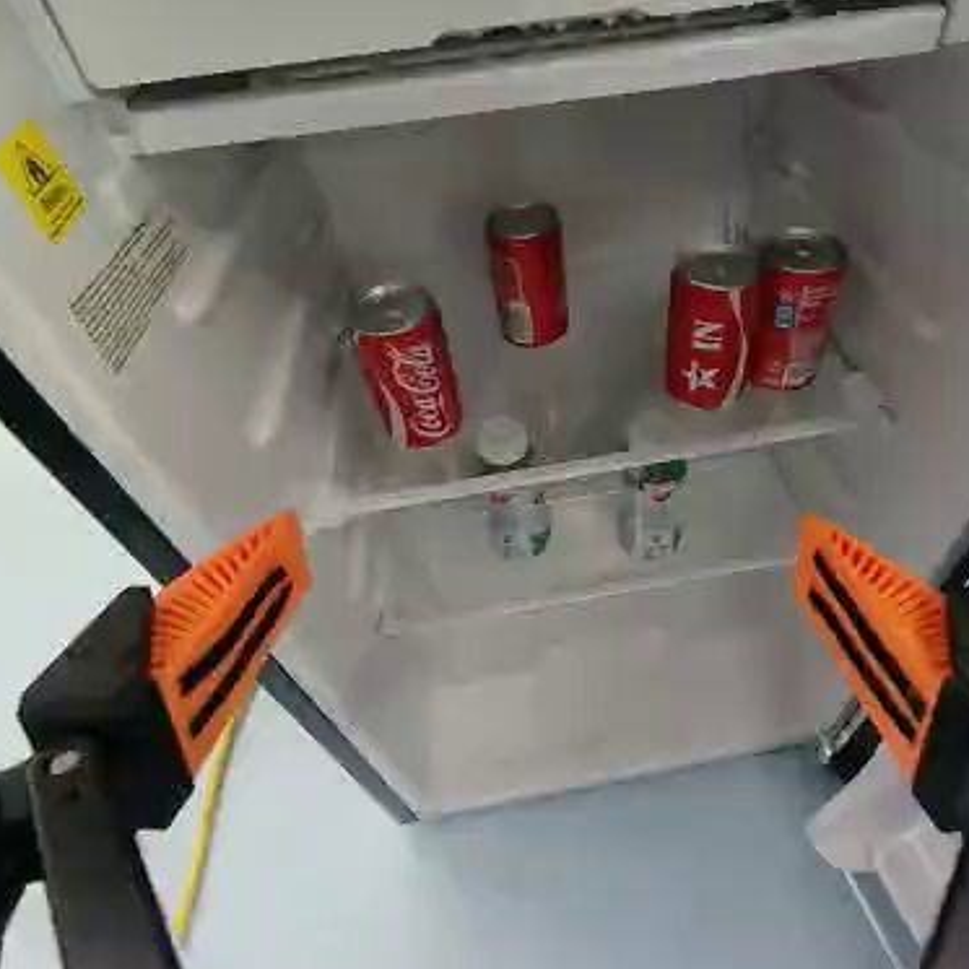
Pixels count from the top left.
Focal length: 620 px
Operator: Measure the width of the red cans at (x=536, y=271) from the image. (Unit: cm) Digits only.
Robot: 5.5
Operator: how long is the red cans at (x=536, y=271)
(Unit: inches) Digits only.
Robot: 4.2
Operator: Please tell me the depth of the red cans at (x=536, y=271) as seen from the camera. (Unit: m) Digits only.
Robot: 0.457
